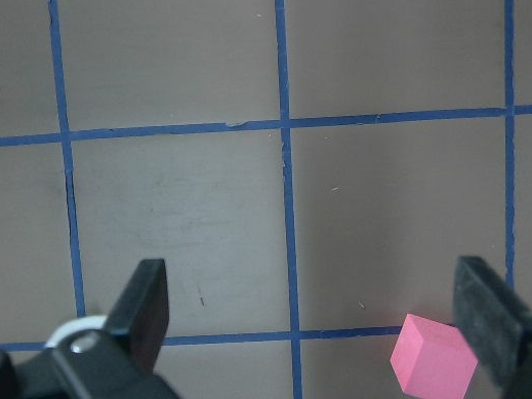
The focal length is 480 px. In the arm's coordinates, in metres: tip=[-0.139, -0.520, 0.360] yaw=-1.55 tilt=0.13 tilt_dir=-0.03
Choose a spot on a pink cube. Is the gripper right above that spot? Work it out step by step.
Pink cube: pixel (433, 357)
Spot straight below the gripper: (292, 162)
Gap right in the image ≈ 0.131 m
Gap up in the image ≈ -0.184 m
Image right, in the arm's axes = (cos(yaw), sin(yaw)) = (cos(-1.55), sin(-1.55)) = (0.021, -1.000)
Image up, in the arm's axes = (-sin(yaw), cos(yaw)) = (1.000, 0.021)
Move = gap right × image right + gap up × image up = 0.131 × (0.021, -1.000) + (-0.184) × (1.000, 0.021) = (-0.181, -0.135) m
New position = tip + move = (-0.139, -0.520) + (-0.181, -0.135) = (-0.320, -0.655) m
Length of the move = √((-0.181)² + (-0.135)²) = 0.226 m
Lined up (within 0.02 m)? 0.226 ≥ 0.02, so no
